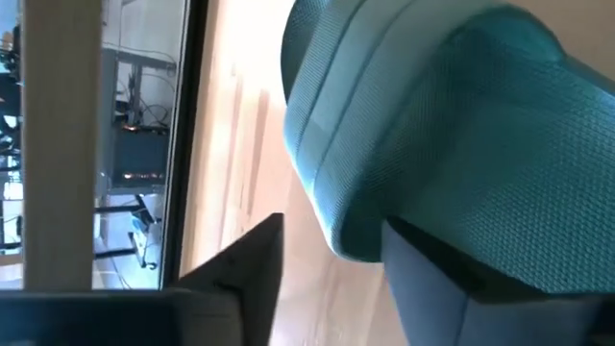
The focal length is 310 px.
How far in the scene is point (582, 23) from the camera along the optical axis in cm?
10.8

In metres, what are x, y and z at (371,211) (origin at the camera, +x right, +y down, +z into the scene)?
(0.022, 0.013, 0.110)

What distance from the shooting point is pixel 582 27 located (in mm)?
108

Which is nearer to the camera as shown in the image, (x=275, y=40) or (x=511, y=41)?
(x=511, y=41)

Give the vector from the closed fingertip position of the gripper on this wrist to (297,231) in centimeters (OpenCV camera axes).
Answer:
(-1.9, 2.0, 11.2)

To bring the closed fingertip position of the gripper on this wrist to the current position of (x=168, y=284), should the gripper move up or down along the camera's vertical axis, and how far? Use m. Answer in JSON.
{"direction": "down", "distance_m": 0.113}

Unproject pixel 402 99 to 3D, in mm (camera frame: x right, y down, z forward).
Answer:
(28, -23, 93)

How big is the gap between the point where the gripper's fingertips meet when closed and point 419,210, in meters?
0.030

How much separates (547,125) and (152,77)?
10.800 ft

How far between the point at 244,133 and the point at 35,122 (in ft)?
0.703

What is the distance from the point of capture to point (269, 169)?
246 mm

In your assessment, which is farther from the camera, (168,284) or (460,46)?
(168,284)

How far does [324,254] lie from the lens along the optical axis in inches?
7.93

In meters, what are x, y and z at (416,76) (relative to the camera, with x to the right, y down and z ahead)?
(0.031, -0.029, 0.091)

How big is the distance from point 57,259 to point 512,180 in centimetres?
12.3

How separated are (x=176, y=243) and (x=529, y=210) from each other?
366 mm

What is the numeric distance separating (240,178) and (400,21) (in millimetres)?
210

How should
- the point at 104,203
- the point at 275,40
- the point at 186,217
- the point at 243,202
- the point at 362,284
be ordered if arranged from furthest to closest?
the point at 104,203, the point at 186,217, the point at 243,202, the point at 275,40, the point at 362,284

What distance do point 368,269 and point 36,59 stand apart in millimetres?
163

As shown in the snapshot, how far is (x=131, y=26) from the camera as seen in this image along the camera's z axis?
3707mm

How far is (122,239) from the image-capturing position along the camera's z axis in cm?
357.5

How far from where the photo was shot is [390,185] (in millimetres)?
107

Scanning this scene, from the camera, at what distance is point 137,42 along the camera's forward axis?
3.513 metres

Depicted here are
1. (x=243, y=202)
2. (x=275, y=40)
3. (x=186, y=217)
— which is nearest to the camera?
(x=275, y=40)

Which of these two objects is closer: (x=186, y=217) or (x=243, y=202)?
(x=243, y=202)

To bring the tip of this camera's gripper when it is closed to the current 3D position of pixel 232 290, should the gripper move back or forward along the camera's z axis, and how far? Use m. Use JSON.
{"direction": "back", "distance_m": 0.053}

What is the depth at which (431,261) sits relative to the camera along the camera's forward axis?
7.1cm
